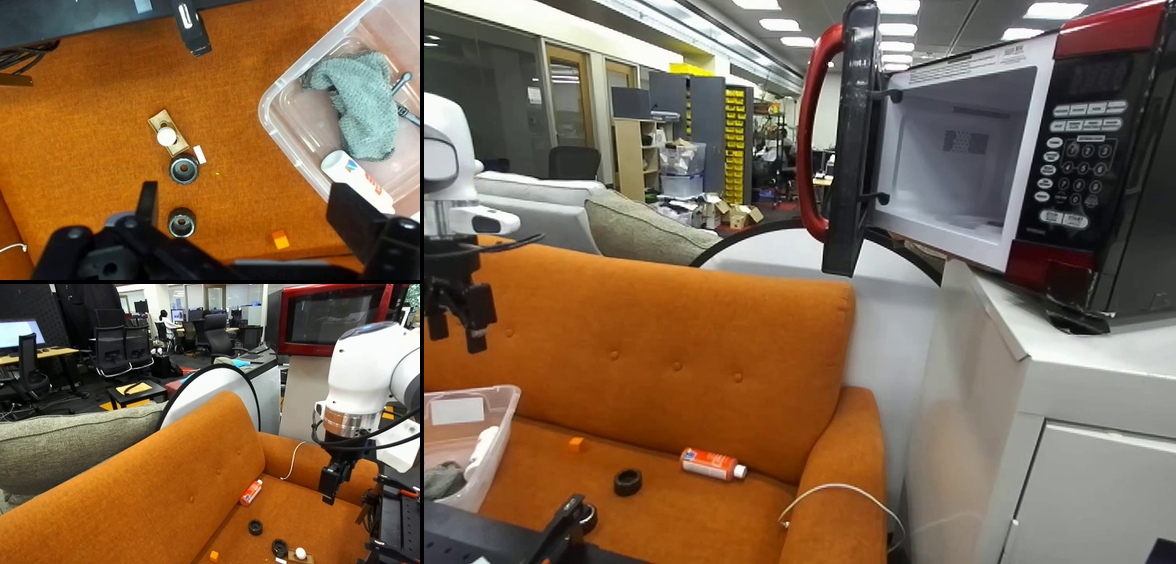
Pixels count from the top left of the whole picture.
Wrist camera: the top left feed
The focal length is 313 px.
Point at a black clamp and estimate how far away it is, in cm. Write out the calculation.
Position in the image: (192, 30)
Opposite edges: (179, 30), (202, 21)
Span in the image = sqrt((202 - 179)**2 + (30 - 21)**2) = 25 px
Real span ~ 2.1 cm
Depth = focal length * real span / span in the image = 313 * 2.1 / 25 = 26.3 cm
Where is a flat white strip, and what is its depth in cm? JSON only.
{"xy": [200, 155], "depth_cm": 63.3}
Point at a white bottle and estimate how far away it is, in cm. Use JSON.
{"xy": [355, 176], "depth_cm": 57.2}
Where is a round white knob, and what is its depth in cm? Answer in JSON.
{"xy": [167, 136], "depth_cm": 60.0}
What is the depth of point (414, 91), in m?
0.56
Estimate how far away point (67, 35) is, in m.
0.29
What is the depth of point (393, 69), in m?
0.55
